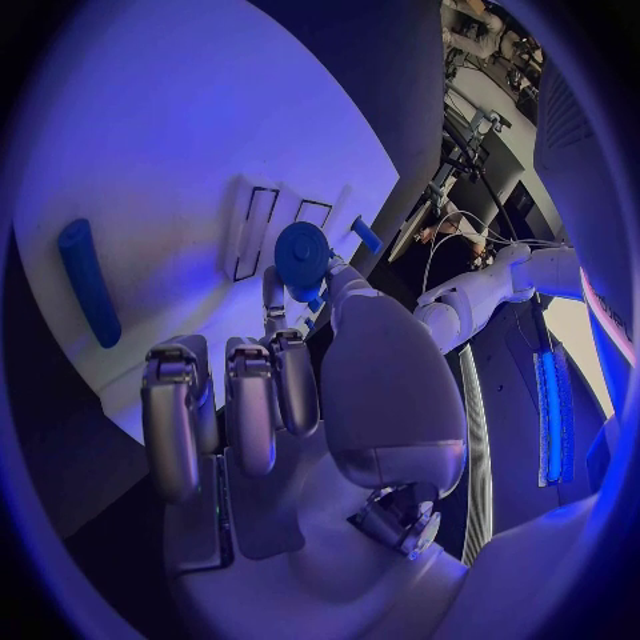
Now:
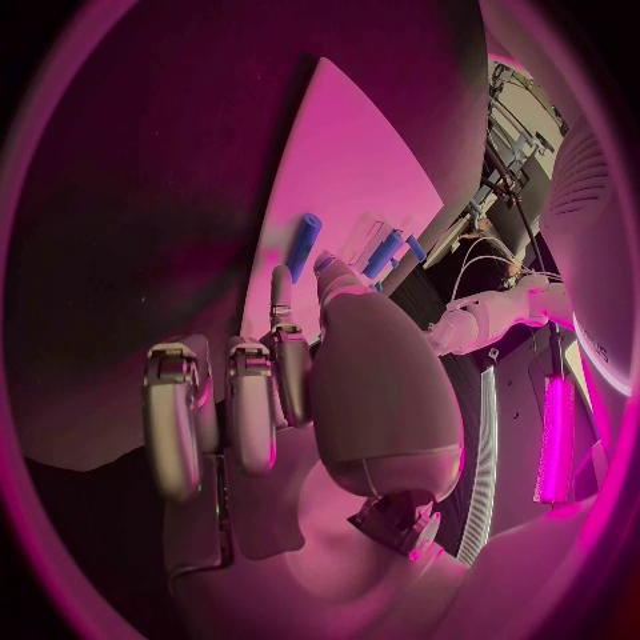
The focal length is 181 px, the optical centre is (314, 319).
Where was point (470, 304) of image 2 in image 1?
[445, 293]
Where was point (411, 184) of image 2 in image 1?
[334, 125]
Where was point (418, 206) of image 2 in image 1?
[360, 171]
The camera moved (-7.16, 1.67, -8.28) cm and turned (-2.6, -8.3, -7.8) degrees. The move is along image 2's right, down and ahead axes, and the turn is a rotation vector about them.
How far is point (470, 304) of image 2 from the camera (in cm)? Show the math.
In image 1: (445, 293)
Lens distortion: too large to triangulate
Estimated depth ≈ 34.9 cm
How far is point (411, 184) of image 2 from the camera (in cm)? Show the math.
In image 1: (334, 125)
Lens distortion: too large to triangulate
Estimated depth ≈ 17.5 cm
